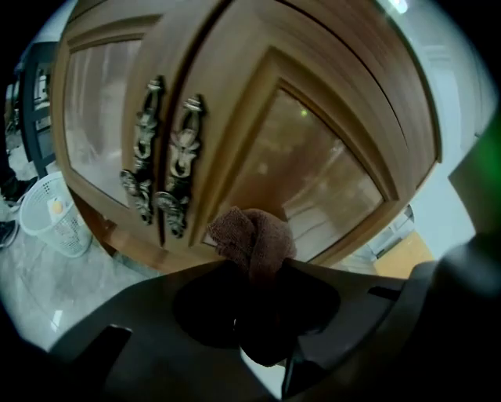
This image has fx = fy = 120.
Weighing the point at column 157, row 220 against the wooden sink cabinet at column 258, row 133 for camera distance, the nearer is the wooden sink cabinet at column 258, row 133.
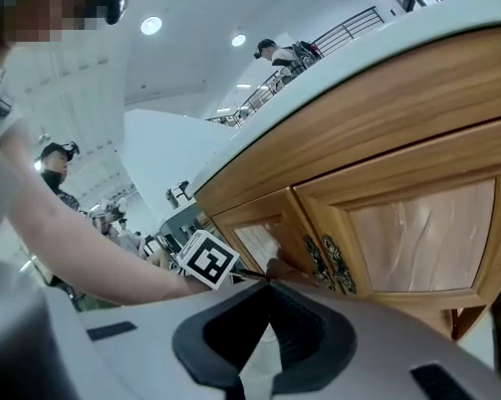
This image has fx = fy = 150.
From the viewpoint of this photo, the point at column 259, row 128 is 17.1 cm away.
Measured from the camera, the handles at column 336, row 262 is 19.4 cm away.
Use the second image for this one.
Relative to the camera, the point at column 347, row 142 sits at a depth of 11.9 cm.
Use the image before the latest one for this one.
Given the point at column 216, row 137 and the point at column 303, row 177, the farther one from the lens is the point at column 303, row 177.
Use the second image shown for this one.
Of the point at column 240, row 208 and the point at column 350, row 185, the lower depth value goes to the point at column 350, row 185.
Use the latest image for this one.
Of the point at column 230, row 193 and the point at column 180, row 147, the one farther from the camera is the point at column 180, row 147.
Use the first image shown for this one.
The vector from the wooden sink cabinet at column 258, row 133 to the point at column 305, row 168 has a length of 4.5 cm.
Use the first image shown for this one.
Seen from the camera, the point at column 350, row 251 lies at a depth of 15.5 cm.
